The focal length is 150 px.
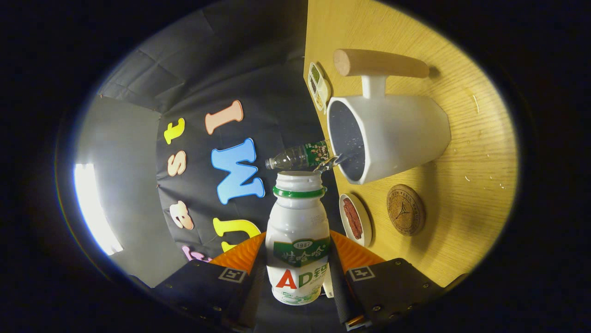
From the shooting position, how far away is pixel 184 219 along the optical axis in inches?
31.56

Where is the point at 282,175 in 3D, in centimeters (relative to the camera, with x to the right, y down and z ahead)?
(-1.2, 0.3, 10.4)

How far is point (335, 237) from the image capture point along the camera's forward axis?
11.9 centimetres

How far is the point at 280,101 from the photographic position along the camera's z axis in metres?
0.77

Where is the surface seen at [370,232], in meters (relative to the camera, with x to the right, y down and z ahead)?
(0.156, 0.155, 0.289)

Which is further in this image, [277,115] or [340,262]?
[277,115]

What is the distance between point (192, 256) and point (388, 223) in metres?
1.32

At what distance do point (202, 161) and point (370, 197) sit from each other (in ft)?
3.00

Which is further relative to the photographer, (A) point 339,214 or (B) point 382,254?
(A) point 339,214

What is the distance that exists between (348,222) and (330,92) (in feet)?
1.38

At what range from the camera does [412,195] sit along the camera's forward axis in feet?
0.50

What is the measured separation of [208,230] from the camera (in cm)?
78.4

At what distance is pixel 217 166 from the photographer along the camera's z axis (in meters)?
0.79

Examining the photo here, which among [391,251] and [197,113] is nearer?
[391,251]

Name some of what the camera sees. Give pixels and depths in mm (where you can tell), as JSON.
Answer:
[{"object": "cup", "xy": [392, 138]}, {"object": "wooden table", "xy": [461, 138]}, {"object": "tipped bottle", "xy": [298, 236], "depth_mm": 96}]

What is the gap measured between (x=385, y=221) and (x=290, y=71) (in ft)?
3.29

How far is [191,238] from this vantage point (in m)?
0.79

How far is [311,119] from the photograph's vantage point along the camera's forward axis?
76.7cm
